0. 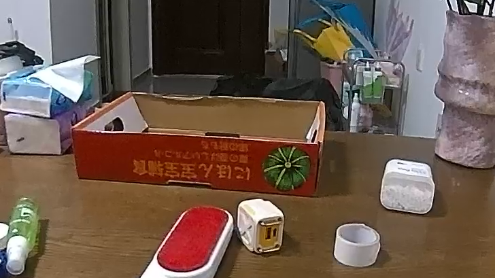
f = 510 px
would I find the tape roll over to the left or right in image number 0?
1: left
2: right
2
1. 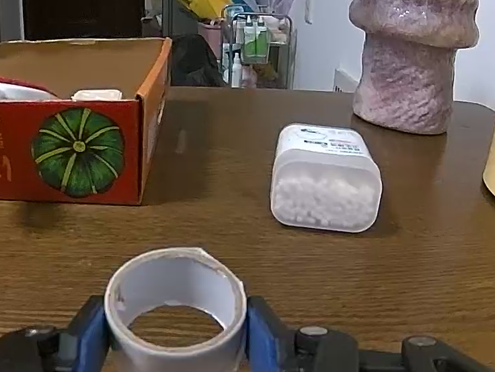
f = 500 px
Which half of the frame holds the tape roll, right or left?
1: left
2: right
1
